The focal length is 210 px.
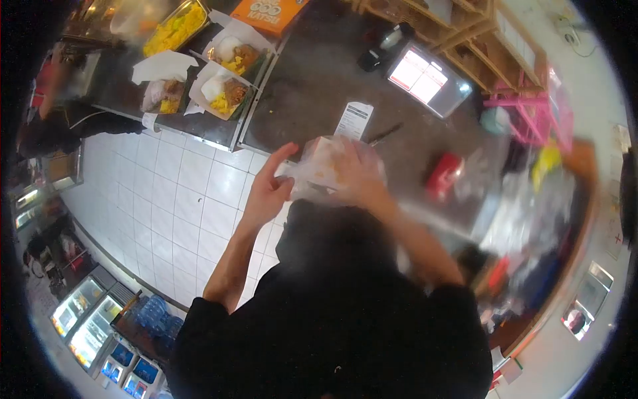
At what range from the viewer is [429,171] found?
67.5 centimetres

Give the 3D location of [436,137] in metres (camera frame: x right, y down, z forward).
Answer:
(0.393, -0.214, 0.618)

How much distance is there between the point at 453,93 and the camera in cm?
49.6

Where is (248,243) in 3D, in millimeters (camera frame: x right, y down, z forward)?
(-137, 82, 345)

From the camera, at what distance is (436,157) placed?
25.71 inches

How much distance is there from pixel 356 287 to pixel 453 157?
58.2 centimetres

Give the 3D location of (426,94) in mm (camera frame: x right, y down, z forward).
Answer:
(325, -329, 534)

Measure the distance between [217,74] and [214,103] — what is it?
94mm

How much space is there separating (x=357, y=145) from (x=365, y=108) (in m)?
0.169

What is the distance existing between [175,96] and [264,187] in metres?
0.502

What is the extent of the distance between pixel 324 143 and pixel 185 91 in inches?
18.77

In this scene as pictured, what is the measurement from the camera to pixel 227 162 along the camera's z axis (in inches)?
54.61

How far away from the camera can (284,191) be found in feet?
1.207

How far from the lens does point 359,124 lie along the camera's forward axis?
23.18 inches

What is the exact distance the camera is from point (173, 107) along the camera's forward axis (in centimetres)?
48.5

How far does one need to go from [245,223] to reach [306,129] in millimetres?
369

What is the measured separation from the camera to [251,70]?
1.659 feet

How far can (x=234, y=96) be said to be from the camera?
50.0 cm
